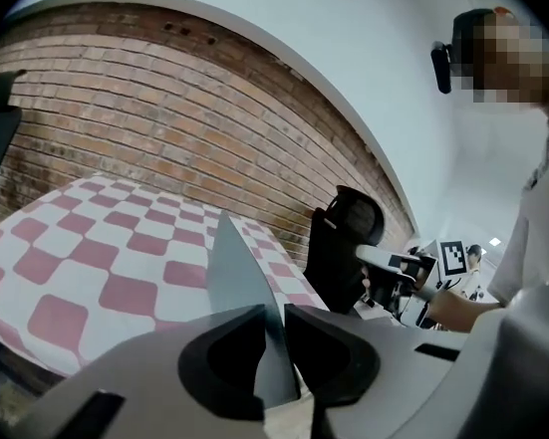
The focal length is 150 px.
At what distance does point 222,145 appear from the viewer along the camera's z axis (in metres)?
0.555

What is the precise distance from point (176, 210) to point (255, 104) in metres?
0.507

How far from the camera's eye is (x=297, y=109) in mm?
594

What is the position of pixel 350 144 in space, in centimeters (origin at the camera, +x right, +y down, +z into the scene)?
(43.2, -43.5, 77.5)

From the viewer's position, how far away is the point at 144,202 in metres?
0.390

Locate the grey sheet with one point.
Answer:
[236,275]

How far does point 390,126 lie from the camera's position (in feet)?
2.195

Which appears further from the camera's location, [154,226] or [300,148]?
[300,148]

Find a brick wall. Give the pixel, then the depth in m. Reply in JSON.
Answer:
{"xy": [185, 106], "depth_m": 0.438}

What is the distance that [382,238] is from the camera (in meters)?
0.481

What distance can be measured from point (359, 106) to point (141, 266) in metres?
0.926

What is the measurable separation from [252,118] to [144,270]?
2.034 ft

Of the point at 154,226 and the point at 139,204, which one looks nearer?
the point at 154,226

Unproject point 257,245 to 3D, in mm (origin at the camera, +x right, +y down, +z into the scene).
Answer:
(-59, 91, 517)

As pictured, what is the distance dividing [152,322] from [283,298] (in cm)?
26.7

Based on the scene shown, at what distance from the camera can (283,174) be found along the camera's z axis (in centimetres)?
70.8

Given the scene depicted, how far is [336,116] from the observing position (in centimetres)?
67.3

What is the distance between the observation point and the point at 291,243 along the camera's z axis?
0.920m

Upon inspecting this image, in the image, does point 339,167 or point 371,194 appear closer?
point 339,167
